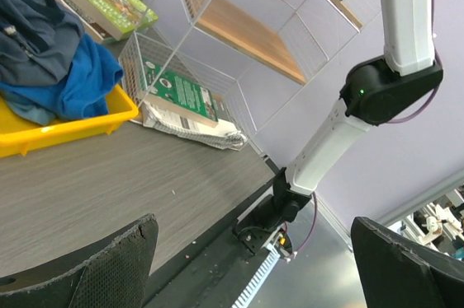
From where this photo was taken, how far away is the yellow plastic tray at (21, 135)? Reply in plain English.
Relative to the camera, the yellow plastic tray at (21, 135) sits at a depth of 16.3 inches.
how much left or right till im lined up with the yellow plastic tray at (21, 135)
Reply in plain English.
The TCP must translate sideways to align with the yellow plastic tray at (21, 135), by 12.2 inches to the left.
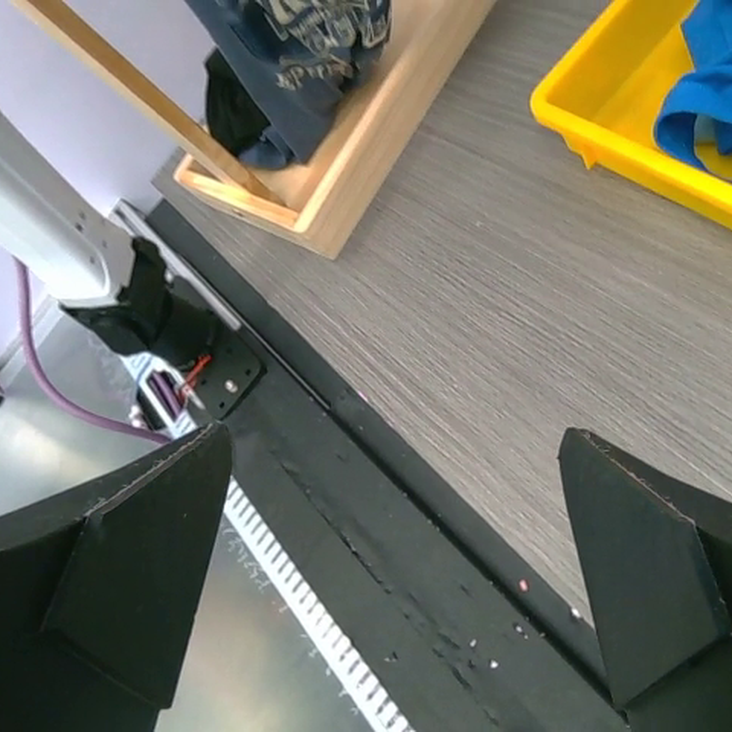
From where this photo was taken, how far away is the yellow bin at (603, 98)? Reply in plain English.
Relative to the camera, the yellow bin at (603, 98) sits at a depth of 18.6 inches.
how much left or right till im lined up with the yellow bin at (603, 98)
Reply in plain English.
The TCP must translate sideways to align with the yellow bin at (603, 98), by 6.3 inches to the right.
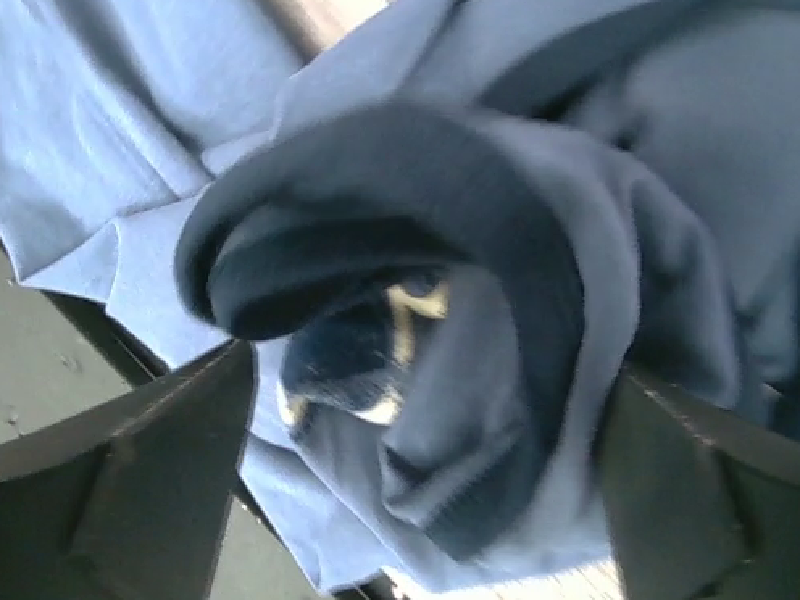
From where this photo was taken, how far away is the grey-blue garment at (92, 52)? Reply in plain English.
Relative to the camera, the grey-blue garment at (92, 52) sits at a depth of 9.3 inches.
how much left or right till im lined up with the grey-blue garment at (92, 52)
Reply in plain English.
The TCP must translate sideways to align with the grey-blue garment at (92, 52), by 4.9 inches to the left.
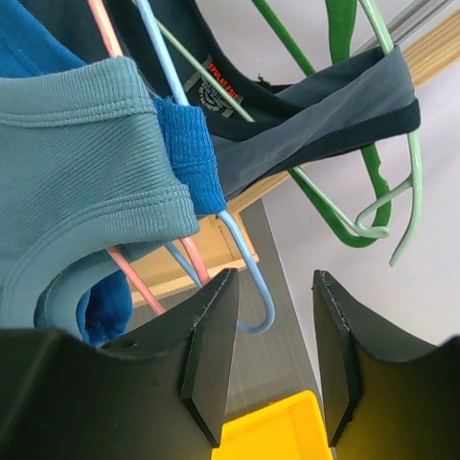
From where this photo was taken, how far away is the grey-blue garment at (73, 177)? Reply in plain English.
Relative to the camera, the grey-blue garment at (73, 177) sits at a depth of 5.5 inches.
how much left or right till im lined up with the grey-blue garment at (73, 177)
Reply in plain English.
The TCP must translate sideways to align with the grey-blue garment at (73, 177), by 2.9 inches to the left.
